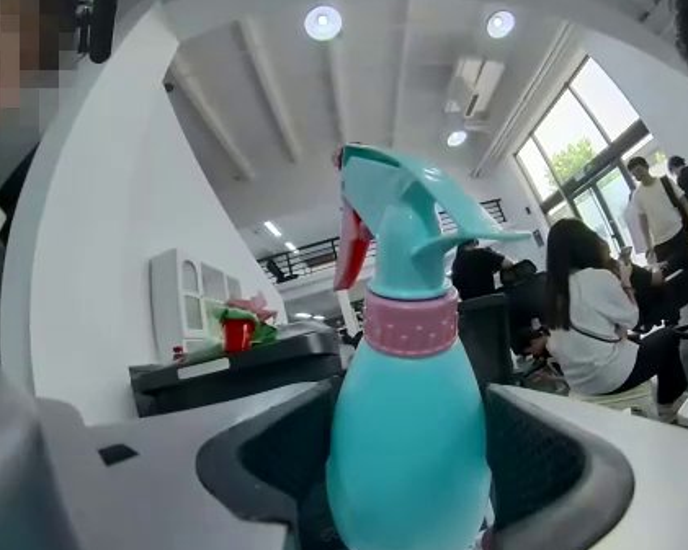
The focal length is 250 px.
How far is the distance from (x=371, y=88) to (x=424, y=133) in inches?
75.50

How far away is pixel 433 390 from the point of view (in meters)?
0.071

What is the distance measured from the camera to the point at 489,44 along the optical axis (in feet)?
10.685

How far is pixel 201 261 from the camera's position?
6.942 ft

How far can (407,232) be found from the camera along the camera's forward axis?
7.3 centimetres

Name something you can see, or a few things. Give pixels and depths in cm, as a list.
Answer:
- bottle (409, 444): 7.1 cm

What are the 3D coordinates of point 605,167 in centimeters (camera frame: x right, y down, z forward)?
(461.5, -203.1, 263.2)

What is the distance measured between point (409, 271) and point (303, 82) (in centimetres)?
609.8

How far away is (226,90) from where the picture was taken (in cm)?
444.2

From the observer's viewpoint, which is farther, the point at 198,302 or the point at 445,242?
the point at 198,302

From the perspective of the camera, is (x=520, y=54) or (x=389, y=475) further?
(x=520, y=54)

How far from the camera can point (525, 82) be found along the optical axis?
3220mm

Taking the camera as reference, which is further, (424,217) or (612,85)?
(612,85)

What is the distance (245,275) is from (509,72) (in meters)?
6.273

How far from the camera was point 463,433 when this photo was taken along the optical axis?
0.069m

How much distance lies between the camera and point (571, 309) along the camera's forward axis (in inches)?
26.80

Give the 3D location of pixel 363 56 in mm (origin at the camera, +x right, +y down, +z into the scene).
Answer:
(129, -4320, 3945)

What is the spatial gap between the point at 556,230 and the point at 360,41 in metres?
5.148
